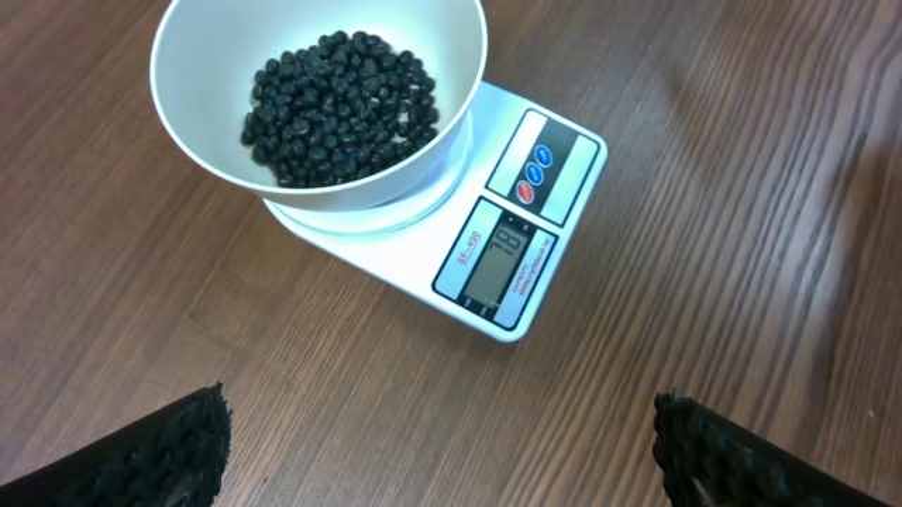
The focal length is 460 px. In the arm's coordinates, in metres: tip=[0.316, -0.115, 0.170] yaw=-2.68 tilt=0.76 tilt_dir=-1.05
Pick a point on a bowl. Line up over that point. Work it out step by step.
Bowl: pixel (198, 85)
Spot straight below the gripper: (466, 404)
Error right in the image ~ -0.144 m
Error up in the image ~ 0.163 m
Image right, in the arm's axes = (cos(yaw), sin(yaw)) = (cos(-2.68), sin(-2.68)) = (-0.895, -0.445)
Image up, in the arm's axes = (-sin(yaw), cos(yaw)) = (0.445, -0.895)
Move = error right * image right + error up * image up = -0.144 * (-0.895, -0.445) + 0.163 * (0.445, -0.895) = (0.201, -0.082) m
New position = tip + move = (0.316, -0.115) + (0.201, -0.082) = (0.517, -0.197) m
Length of the move = sqrt(0.201**2 + (-0.082)**2) = 0.217 m
Lined up already (within 0.02 m)? 0.217 >= 0.02, so no
